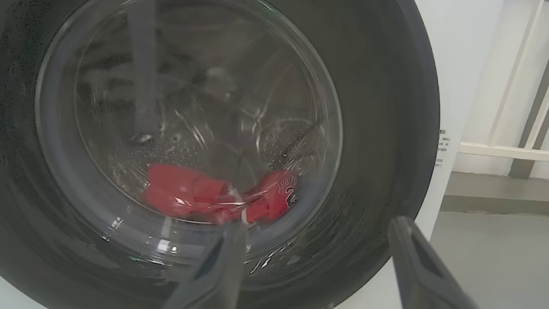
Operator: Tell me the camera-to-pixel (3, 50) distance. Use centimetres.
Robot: 33.8 centimetres.
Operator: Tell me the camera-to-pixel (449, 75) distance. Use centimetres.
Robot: 38.9 centimetres.
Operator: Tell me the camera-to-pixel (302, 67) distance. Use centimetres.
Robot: 40.3 centimetres.
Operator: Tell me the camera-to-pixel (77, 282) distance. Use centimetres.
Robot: 40.3 centimetres.
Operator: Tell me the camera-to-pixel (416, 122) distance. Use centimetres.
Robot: 35.3 centimetres.
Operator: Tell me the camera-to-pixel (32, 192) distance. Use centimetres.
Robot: 38.6 centimetres.
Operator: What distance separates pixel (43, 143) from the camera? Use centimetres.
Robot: 39.5 centimetres.
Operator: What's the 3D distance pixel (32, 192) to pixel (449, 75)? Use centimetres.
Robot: 44.5 centimetres.
